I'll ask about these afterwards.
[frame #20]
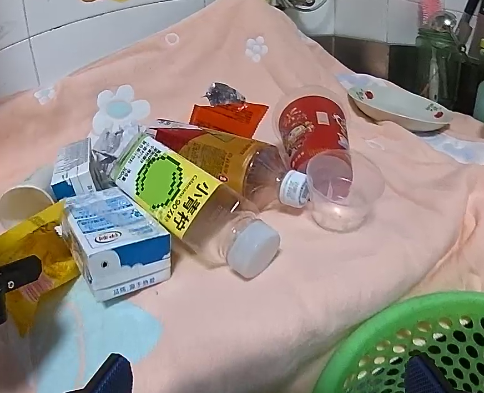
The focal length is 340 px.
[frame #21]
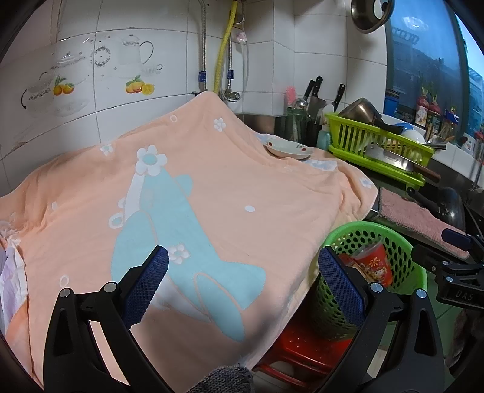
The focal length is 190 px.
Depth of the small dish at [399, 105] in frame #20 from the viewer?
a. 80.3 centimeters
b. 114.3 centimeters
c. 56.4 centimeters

c.

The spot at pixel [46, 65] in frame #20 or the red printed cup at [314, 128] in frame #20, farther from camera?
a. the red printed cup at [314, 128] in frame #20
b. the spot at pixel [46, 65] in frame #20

b.

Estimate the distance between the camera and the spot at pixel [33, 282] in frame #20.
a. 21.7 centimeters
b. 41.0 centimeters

a.

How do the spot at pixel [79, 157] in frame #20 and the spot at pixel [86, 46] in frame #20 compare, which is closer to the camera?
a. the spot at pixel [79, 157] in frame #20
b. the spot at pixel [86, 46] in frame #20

a.

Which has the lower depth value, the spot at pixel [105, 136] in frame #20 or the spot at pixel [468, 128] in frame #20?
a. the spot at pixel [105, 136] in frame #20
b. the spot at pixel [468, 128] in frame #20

a.

